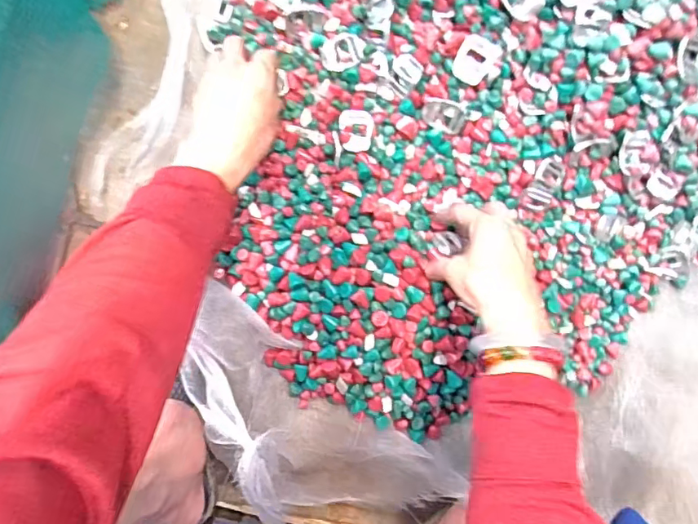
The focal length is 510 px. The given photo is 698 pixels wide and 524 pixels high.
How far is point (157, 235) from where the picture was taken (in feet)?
1.024

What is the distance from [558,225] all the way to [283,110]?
0.957 ft

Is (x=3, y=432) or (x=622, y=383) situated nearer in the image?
(x=3, y=432)

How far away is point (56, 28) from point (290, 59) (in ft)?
0.756

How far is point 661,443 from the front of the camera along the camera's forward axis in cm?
52.3

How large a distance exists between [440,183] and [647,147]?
0.617 ft

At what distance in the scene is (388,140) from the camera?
1.646ft

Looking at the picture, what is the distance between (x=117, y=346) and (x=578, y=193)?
0.427m

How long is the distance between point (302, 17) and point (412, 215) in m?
0.214

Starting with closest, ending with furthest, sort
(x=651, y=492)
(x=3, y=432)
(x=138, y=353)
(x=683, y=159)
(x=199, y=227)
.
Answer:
(x=3, y=432), (x=138, y=353), (x=199, y=227), (x=683, y=159), (x=651, y=492)

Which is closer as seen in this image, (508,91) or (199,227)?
(199,227)

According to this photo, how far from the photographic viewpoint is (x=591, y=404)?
0.496 m

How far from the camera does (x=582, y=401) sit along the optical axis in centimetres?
49.6

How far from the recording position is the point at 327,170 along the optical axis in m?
0.495

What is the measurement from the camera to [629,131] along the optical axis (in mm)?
460

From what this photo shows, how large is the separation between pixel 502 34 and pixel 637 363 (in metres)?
0.346

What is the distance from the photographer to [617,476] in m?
0.505

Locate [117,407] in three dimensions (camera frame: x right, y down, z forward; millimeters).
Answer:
(-112, 70, 246)

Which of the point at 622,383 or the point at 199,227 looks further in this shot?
the point at 622,383

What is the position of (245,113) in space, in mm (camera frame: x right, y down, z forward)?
(-81, -116, 397)

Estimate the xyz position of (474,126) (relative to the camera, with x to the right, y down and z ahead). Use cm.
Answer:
(11.9, -12.9, 48.2)

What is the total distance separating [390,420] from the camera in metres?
0.496

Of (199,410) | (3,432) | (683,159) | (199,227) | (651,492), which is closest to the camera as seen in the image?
(3,432)
